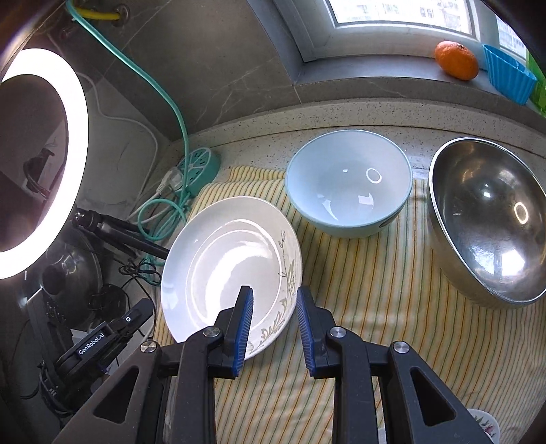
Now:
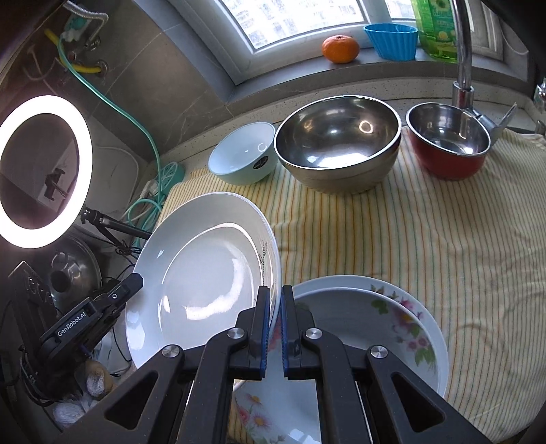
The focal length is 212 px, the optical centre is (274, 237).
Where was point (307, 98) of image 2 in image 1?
[410, 107]
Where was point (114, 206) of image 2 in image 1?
[121, 195]
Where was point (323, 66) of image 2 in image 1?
[431, 73]
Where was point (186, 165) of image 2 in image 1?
[223, 155]
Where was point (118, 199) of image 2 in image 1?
[128, 187]
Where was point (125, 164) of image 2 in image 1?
[141, 142]
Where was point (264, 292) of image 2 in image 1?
on the gripper
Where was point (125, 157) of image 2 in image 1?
[142, 132]
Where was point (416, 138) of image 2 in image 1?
out of view
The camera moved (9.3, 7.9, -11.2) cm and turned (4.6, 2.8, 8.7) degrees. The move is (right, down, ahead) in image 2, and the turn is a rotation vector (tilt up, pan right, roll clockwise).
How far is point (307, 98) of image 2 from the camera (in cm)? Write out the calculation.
In image 1: (410, 107)
Lens distortion: too large to triangulate
Estimated depth: about 35.5 cm
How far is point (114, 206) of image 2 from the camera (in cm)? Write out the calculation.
In image 1: (121, 195)
Lens distortion: too large to triangulate
Estimated depth: about 46.9 cm
